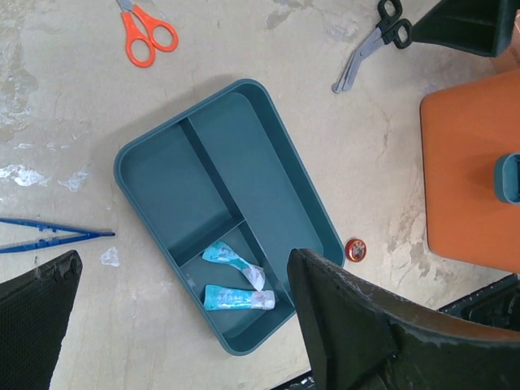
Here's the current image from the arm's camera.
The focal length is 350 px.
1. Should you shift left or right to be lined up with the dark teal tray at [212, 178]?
right
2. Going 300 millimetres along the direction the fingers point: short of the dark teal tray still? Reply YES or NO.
NO
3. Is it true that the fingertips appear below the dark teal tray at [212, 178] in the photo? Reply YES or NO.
YES
